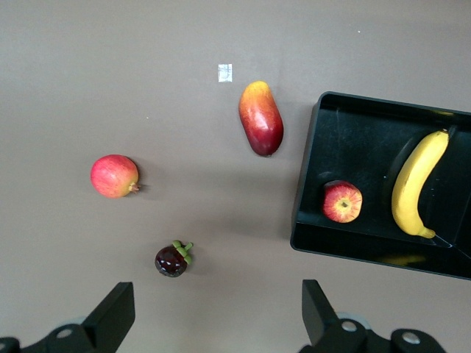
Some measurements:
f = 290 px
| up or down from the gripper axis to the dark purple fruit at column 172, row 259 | Down. |
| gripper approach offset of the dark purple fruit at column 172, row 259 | 35.0 cm. |
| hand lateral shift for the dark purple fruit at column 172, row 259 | 11.0 cm left. |
